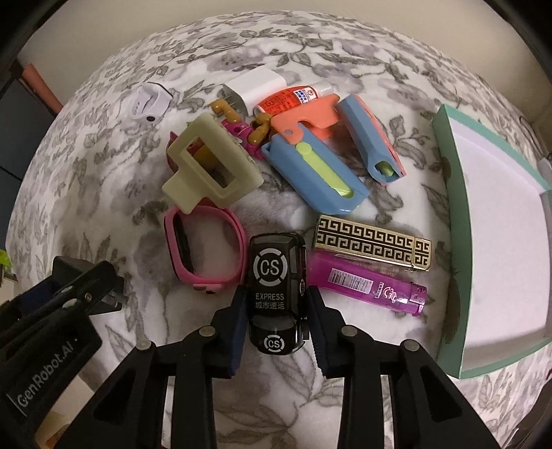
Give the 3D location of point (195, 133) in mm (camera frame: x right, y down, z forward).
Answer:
(-40, -52, 92)

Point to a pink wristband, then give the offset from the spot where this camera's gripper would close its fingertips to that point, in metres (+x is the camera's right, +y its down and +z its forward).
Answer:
(204,256), offset (-0.047, -0.024, 0.003)

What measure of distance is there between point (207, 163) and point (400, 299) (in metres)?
0.145

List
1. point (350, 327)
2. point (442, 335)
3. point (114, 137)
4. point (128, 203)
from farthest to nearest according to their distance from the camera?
point (114, 137), point (128, 203), point (442, 335), point (350, 327)

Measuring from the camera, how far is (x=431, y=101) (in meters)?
0.156

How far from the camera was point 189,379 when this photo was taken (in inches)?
2.00

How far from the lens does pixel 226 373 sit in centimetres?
6.2

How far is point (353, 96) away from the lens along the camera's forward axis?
12.0cm

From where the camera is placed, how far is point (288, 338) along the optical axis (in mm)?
101

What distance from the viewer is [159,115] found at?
167 millimetres

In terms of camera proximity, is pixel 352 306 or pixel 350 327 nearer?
pixel 350 327

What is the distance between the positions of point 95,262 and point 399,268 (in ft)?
0.796

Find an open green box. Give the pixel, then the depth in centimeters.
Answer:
[449,180], 12.4 centimeters

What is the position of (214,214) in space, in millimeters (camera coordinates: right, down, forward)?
(-39, -15, 132)

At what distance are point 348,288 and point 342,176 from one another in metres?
0.067

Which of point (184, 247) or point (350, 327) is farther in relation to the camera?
point (184, 247)

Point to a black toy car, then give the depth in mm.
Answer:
[276,276], 101 mm

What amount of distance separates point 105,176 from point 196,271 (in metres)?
0.154

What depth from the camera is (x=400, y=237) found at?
0.364 feet

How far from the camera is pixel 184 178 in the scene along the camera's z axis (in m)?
0.110
